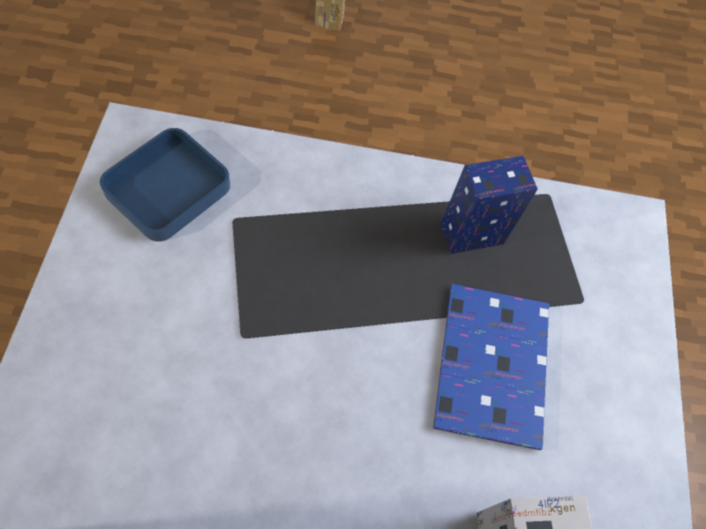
From this vantage point, how far off is the tray at (165, 183)? Use a full sentence.
The camera depth at the tray at (165, 183) is 109.7 centimetres.
Need depth of pixel (533, 292) from the camera. Use a full sentence.
The estimated depth of pixel (533, 292) from the camera is 106.6 centimetres.
I'd like the distance from the camera to the box at (487, 204). Use a full sentence.
The distance between the lens and the box at (487, 204) is 95.3 centimetres.
Straight-line distance, the book at (493, 368) to pixel (462, 216)? Use a full sentence.
The distance separating the book at (493, 368) and pixel (462, 216) is roughly 23.7 centimetres.
